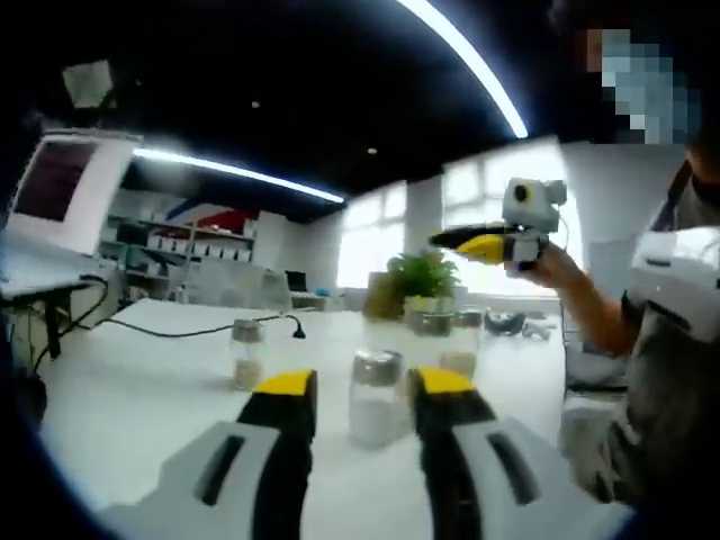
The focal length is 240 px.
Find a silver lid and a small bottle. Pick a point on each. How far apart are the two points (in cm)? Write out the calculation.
Silver lid: pixel (376, 368), depth ≈ 19.1 cm
Small bottle: pixel (245, 336), depth ≈ 25.9 cm
Difference across the image ≈ 16.0 cm
Depth difference = 25.9 − 19.1 = 6.8 cm
Total distance = √(difference across the image² + depth difference²) = √(16.0² + 6.8²) = 17.4 cm
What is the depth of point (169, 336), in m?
0.354
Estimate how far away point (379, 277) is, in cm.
128.0
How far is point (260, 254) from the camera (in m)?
4.913
